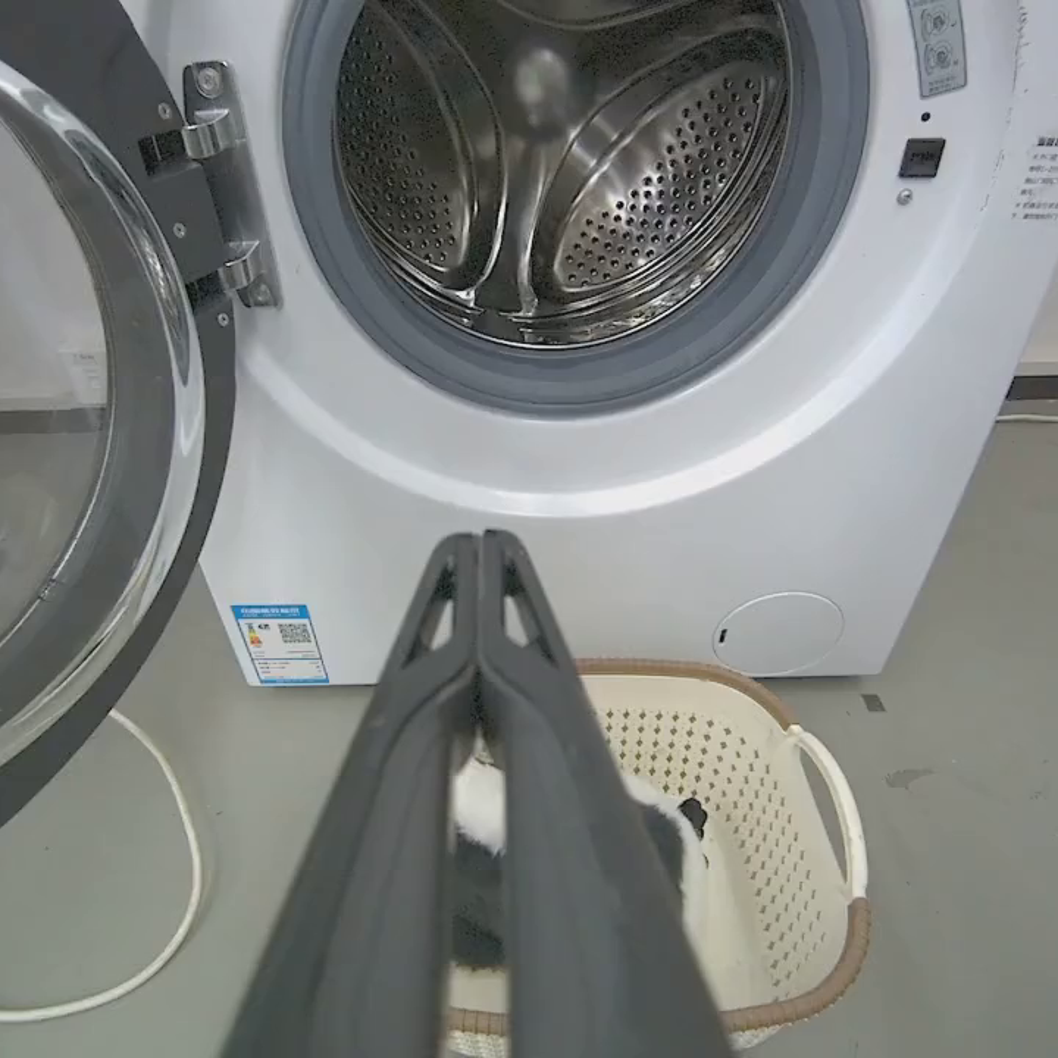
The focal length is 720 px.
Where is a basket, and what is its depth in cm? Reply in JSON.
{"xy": [704, 736], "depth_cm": 55.8}
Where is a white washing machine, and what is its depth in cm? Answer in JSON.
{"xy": [639, 196], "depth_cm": 76.9}
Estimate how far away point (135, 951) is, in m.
0.544
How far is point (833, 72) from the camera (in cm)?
38.4
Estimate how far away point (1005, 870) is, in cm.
55.9
